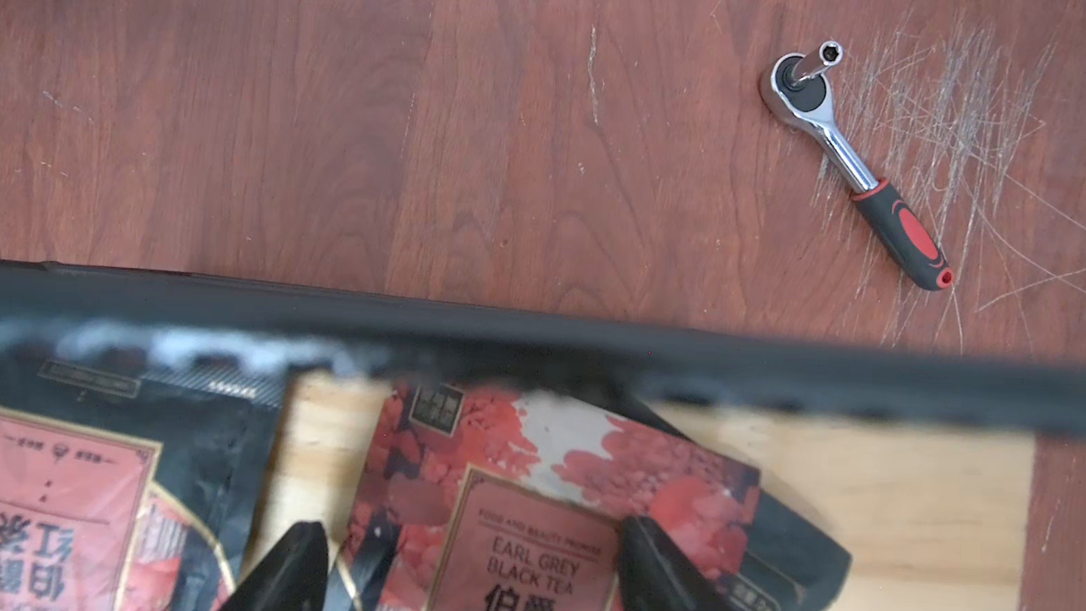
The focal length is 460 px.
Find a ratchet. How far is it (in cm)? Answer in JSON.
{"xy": [797, 93], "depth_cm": 26.3}
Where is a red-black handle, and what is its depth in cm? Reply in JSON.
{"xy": [880, 204], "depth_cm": 26.3}
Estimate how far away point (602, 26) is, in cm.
27.5
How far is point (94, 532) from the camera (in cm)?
9.1
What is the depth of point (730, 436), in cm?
10.4
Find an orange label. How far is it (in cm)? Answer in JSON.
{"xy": [12, 609], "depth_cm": 9.1}
